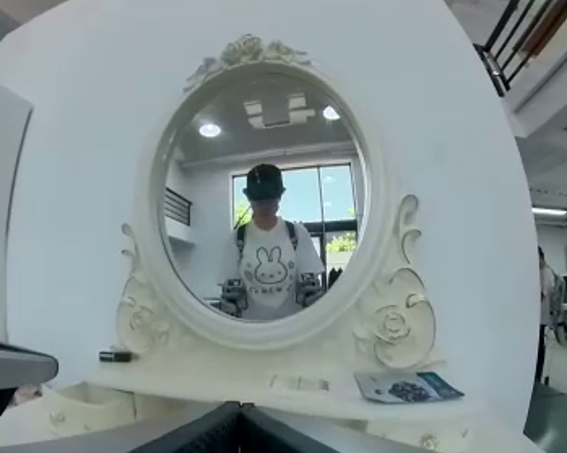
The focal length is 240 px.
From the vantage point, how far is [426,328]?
0.38 metres

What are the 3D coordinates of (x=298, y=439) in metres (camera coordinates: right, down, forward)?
(0.008, 0.071, 0.064)

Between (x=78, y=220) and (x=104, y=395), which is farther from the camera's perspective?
(x=78, y=220)

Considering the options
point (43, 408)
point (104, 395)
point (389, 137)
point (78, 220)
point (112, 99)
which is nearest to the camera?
point (43, 408)

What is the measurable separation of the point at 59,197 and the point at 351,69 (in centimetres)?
87.9

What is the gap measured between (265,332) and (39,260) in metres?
0.78

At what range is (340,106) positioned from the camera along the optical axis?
511 millimetres

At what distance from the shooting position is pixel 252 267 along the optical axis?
0.48 m

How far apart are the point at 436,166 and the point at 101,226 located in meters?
0.77

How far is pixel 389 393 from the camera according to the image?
299mm

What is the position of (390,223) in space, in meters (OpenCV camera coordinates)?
(0.188, -0.010, 0.428)

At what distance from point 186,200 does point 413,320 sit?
1.702 ft

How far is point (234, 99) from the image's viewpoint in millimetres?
583

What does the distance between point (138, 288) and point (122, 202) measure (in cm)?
22.0

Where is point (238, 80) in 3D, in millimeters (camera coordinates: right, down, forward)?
(-100, -364, 575)

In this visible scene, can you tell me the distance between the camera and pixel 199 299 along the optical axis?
46.7cm

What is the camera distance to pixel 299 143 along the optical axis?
53.6 centimetres

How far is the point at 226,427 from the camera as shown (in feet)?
0.25

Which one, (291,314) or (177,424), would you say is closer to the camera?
(177,424)

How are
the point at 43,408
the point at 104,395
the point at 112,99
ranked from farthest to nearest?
the point at 112,99 > the point at 104,395 > the point at 43,408

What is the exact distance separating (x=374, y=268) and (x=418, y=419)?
242 mm

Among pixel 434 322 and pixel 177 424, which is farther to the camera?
pixel 434 322

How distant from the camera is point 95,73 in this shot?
2.244 feet
